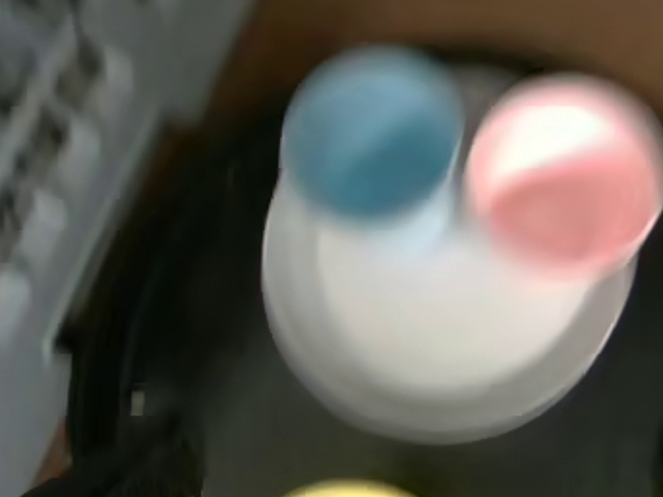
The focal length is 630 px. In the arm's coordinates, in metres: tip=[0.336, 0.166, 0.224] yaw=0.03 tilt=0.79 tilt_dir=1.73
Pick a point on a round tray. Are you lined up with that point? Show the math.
Round tray: pixel (542, 488)
Where the gripper would land if lowered straight down: (484, 435)
Gap right in the picture ≈ 0.025 m
Gap up in the picture ≈ -0.024 m
Picture right, in the arm's axes = (cos(yaw), sin(yaw)) = (cos(0.03), sin(0.03)) = (1.000, 0.030)
Picture up, in the arm's axes = (-sin(yaw), cos(yaw)) = (-0.030, 1.000)
Move = gap right × picture right + gap up × picture up = 0.025 × (1.000, 0.030) + (-0.024) × (-0.030, 1.000) = (0.026, -0.023) m
New position = tip + move = (0.336, 0.166) + (0.026, -0.023) = (0.362, 0.143) m
Distance to move = √(0.026² + (-0.023)²) = 0.035 m
Lined up (within 0.02 m)? 0.035 ≥ 0.02, so no
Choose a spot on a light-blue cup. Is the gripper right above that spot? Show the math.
Light-blue cup: pixel (375, 113)
Where the gripper would land if lowered straight down: (484, 435)
Gap right in the picture ≈ -0.045 m
Gap up in the picture ≈ 0.140 m
Picture right, in the arm's axes = (cos(yaw), sin(yaw)) = (cos(0.03), sin(0.03)) = (1.000, 0.030)
Picture up, in the arm's axes = (-sin(yaw), cos(yaw)) = (-0.030, 1.000)
Move = gap right × picture right + gap up × picture up = -0.045 × (1.000, 0.030) + 0.140 × (-0.030, 1.000) = (-0.049, 0.139) m
New position = tip + move = (0.336, 0.166) + (-0.049, 0.139) = (0.287, 0.305) m
Distance to move = √((-0.049)² + 0.139²) = 0.147 m
Lined up (within 0.02 m)? 0.147 ≥ 0.02, so no
